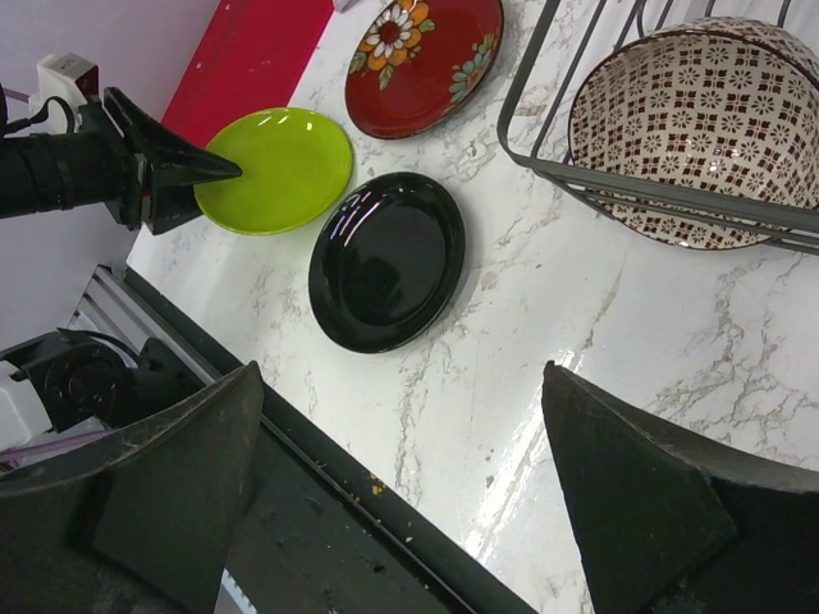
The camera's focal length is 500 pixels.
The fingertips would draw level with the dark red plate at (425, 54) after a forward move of 14.9 in.
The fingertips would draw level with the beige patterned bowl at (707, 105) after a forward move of 6.5 in.
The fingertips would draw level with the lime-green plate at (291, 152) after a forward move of 14.2 in.
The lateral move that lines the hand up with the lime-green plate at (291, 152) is 4.4 in left.
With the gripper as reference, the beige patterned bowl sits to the right.
